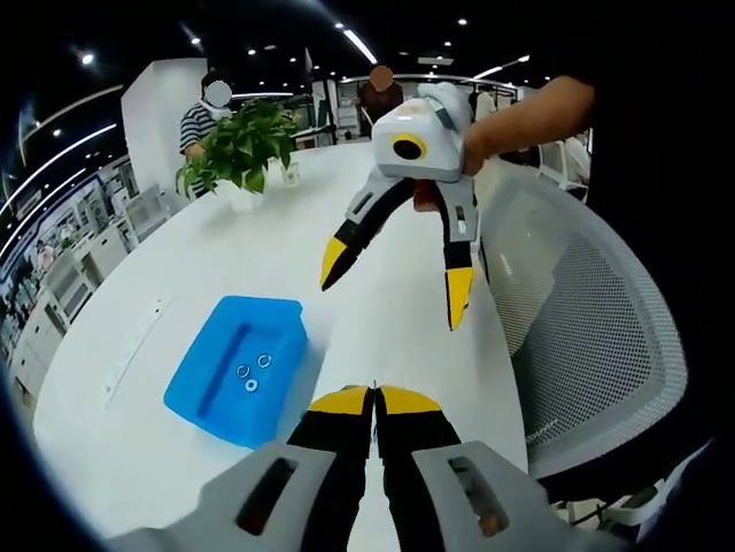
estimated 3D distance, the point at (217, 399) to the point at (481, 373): 11.7 in
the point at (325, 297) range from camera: 13.5 in
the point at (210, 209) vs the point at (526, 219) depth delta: 18.0 in
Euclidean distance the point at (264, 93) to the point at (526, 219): 230.2 in
